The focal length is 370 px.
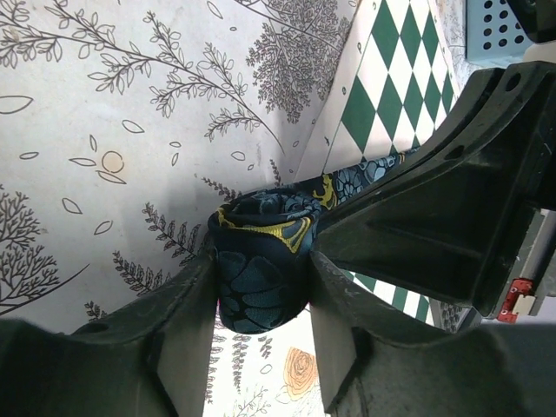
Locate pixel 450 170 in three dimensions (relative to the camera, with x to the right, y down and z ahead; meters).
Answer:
(0.071, -0.016, 0.156)

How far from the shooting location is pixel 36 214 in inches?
4.07

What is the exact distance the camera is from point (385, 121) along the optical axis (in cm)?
28.2

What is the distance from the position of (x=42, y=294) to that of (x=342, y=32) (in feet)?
0.690

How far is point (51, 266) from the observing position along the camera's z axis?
107mm

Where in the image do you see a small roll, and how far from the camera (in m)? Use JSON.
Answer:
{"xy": [261, 261], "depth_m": 0.125}

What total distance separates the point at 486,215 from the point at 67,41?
0.166 m

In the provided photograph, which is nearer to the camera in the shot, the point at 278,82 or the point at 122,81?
the point at 122,81

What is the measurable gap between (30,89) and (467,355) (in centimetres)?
11.8

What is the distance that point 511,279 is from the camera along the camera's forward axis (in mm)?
148

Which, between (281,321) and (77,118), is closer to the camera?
(77,118)

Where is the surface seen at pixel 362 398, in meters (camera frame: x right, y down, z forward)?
(0.015, 0.034, 0.067)

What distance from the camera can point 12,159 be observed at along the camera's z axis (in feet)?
0.322

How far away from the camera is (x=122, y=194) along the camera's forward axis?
123mm

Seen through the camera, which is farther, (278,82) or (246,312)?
(278,82)

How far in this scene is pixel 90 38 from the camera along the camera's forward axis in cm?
11.2

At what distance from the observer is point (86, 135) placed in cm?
11.3

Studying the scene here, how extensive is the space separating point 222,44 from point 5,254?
111 millimetres
